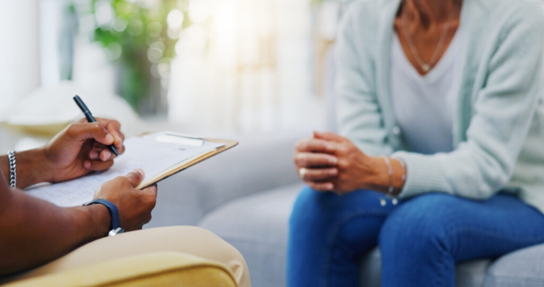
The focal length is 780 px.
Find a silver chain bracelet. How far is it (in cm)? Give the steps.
Pixel: (13, 169)
Edge pixels: (12, 150), (13, 188)
Apparent span = sqrt((13 - 12)^2 + (188 - 150)^2) = 38 px
True span ≈ 6.4 cm
Distance = focal length * true span / apparent span = 780 * 6.4 / 38 = 131.4 cm
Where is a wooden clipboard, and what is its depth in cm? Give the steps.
Pixel: (189, 161)
Edge pixels: (136, 188), (236, 141)
Apparent span = sqrt((236 - 136)^2 + (188 - 141)^2) = 110 px
True span ≈ 18.1 cm
Distance = focal length * true span / apparent span = 780 * 18.1 / 110 = 128.3 cm
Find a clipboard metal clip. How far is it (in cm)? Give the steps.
Pixel: (180, 138)
Edge pixels: (156, 136), (203, 141)
Apparent span = sqrt((203 - 156)^2 + (141 - 136)^2) = 47 px
True span ≈ 8.4 cm
Distance = focal length * true span / apparent span = 780 * 8.4 / 47 = 139.4 cm
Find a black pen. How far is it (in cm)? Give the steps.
Pixel: (91, 118)
Edge pixels: (74, 95), (118, 155)
Apparent span = sqrt((118 - 74)^2 + (155 - 95)^2) = 74 px
True span ≈ 13.5 cm
Distance = focal length * true span / apparent span = 780 * 13.5 / 74 = 142.3 cm
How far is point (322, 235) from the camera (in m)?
1.709
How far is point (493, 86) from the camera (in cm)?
173.4
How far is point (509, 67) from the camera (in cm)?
171.5
